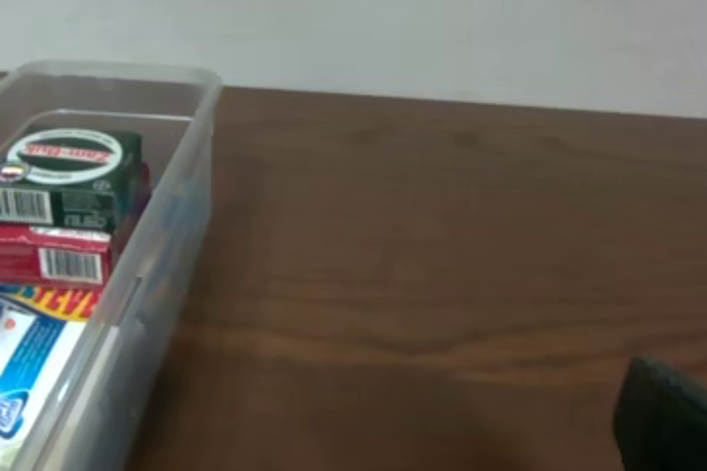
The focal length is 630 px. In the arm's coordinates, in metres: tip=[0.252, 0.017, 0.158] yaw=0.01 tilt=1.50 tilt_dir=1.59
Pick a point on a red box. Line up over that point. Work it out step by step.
Red box: at (20, 252)
Where the gripper would land: below the picture
Error right in the picture ≈ -0.140 m
Error up in the picture ≈ 0.179 m
Picture right, in the arm's axes = (cos(yaw), sin(yaw)) = (cos(0.01), sin(0.01)) = (1.000, 0.010)
Picture up, in the arm's axes = (-sin(yaw), cos(yaw)) = (-0.010, 1.000)
Move = error right × picture right + error up × picture up = -0.140 × (1.000, 0.010) + 0.179 × (-0.010, 1.000) = (-0.142, 0.178) m
Goal = tip + move = (0.252, 0.017) + (-0.142, 0.178) = (0.110, 0.195) m
Length of the move = √((-0.142)² + 0.178²) = 0.228 m
Lined up already (within 0.02 m)? 0.228 ≥ 0.02, so no
